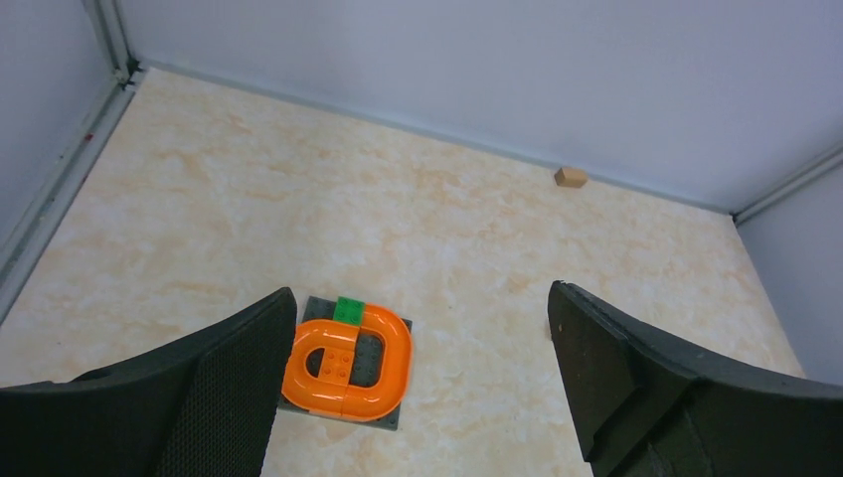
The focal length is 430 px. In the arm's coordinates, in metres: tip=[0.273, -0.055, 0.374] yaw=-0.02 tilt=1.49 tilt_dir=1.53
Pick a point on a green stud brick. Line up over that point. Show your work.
Green stud brick: pixel (349, 307)
Where the gripper would land: (313, 453)
Gap right in the image ≈ 0.013 m
Gap up in the image ≈ 0.148 m
Image right, in the arm's axes = (cos(yaw), sin(yaw)) = (cos(-0.02), sin(-0.02)) = (1.000, -0.020)
Image up, in the arm's axes = (-sin(yaw), cos(yaw)) = (0.020, 1.000)
Move = gap right · image right + gap up · image up = 0.013 · (1.000, -0.020) + 0.148 · (0.020, 1.000) = (0.016, 0.148) m
New position = tip + move = (0.273, -0.055) + (0.016, 0.148) = (0.289, 0.093) m
Distance to move = √(0.016² + 0.148²) = 0.149 m
Already lined up (within 0.02 m)? 0.149 ≥ 0.02, so no
